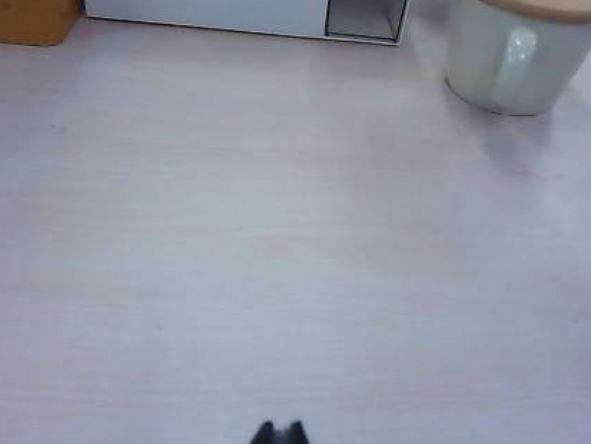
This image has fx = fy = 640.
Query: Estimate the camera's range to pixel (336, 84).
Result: Roughly 0.427 meters from the viewpoint.
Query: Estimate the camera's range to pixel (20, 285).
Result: Roughly 0.274 meters from the viewpoint.
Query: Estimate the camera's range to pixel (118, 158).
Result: Roughly 0.343 meters from the viewpoint.
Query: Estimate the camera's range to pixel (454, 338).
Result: Roughly 0.271 meters from the viewpoint.
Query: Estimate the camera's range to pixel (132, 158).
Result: Roughly 0.344 meters from the viewpoint.
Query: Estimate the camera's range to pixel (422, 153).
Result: Roughly 0.374 meters from the viewpoint.
